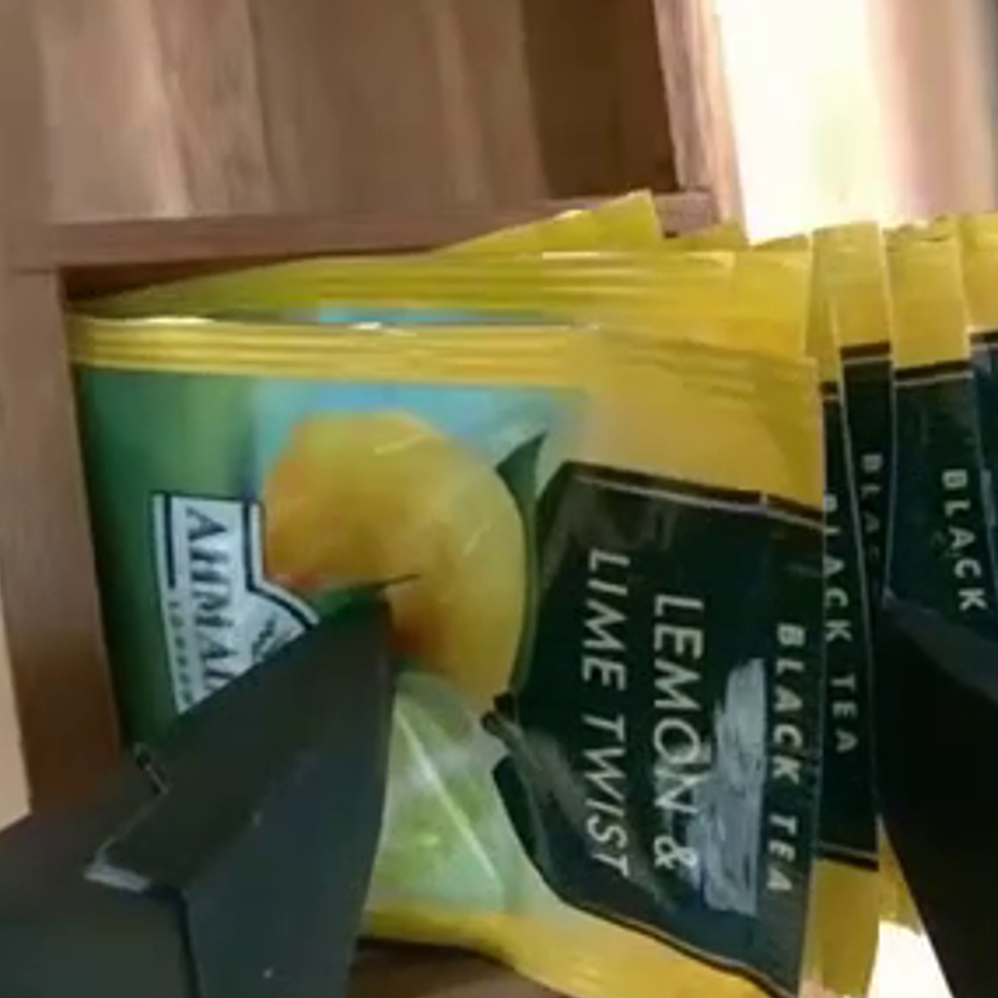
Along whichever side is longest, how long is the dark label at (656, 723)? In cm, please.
4.1 cm
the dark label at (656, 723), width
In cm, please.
2.8 cm
